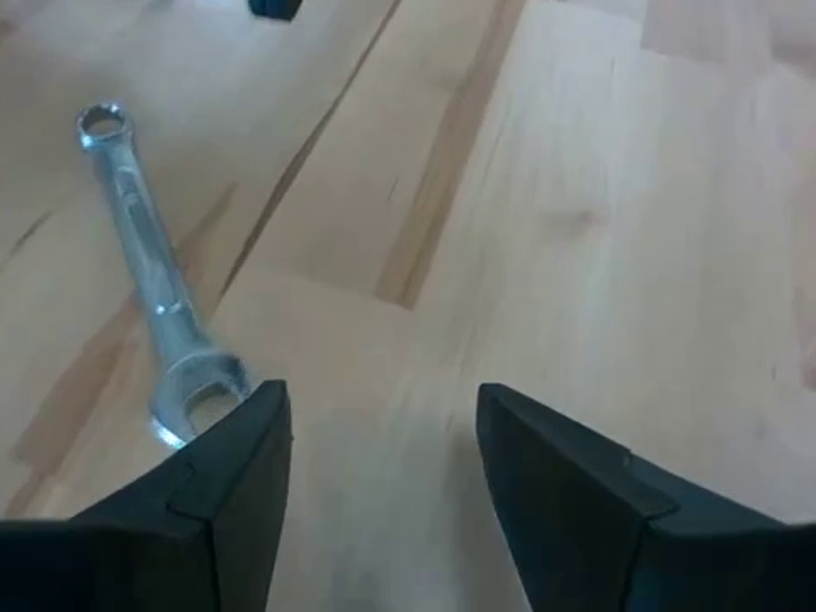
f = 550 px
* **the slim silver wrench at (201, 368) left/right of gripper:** Left.
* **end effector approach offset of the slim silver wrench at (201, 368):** 0.4 in.
